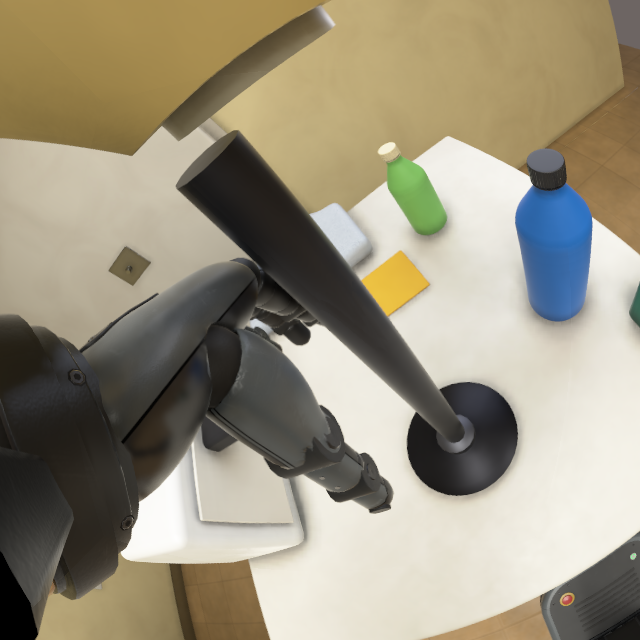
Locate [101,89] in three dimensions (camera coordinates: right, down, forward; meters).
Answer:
(-0.042, -0.044, 0.040)

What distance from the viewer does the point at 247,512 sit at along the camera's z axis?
432mm

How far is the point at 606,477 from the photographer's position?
27.3cm

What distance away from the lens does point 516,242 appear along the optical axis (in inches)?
20.59

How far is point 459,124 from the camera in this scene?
1306 millimetres

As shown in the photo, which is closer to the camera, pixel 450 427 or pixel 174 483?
pixel 450 427

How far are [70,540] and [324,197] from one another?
1534 millimetres

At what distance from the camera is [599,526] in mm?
246

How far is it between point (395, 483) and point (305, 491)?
0.188 m

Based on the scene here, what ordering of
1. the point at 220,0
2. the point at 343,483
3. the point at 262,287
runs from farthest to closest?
the point at 262,287 > the point at 343,483 > the point at 220,0

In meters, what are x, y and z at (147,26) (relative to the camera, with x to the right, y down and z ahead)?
(-0.029, -0.049, 0.032)

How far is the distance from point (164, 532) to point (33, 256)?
146.5cm

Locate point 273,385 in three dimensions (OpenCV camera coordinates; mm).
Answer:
(-13, 18, 88)

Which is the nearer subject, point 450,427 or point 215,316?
point 215,316

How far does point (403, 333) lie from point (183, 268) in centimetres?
116.2

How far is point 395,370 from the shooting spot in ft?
0.647

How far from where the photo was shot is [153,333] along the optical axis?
0.068 meters

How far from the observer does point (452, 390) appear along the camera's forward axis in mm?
468

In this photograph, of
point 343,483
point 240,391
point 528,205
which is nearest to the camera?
point 240,391

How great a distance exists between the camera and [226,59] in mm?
45

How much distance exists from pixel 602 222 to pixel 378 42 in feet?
4.464

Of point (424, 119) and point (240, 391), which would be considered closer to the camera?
point (240, 391)

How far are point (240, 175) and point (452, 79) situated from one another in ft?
5.386
